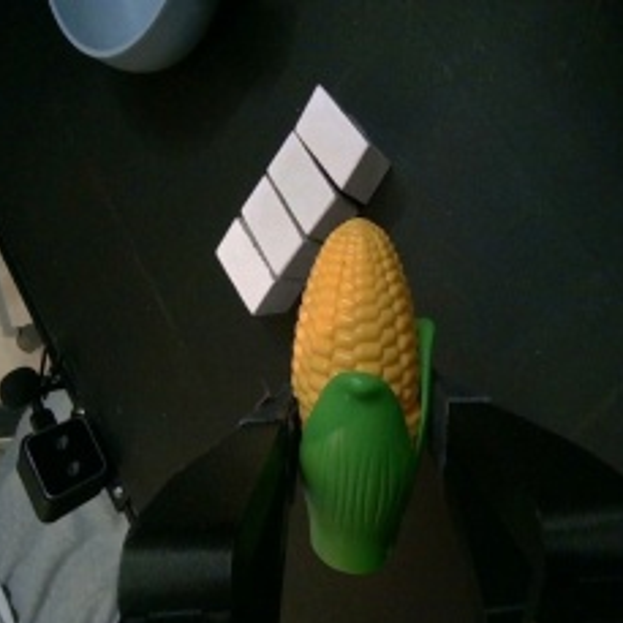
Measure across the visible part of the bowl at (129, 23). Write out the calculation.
Actual size ≈ 7.8 cm
Edges: (66, 36), (199, 36)
Apparent size = 199 - 66 = 133 px
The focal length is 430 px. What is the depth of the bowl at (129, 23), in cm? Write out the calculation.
Distance = focal length * actual size / apparent size = 430 * 7.8 / 133 = 25.2 cm
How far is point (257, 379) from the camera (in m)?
0.261
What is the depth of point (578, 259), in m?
0.185
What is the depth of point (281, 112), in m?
0.245
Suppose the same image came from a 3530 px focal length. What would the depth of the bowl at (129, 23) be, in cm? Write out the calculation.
Distance = focal length * actual size / apparent size = 3530 * 7.8 / 133 = 207.0 cm
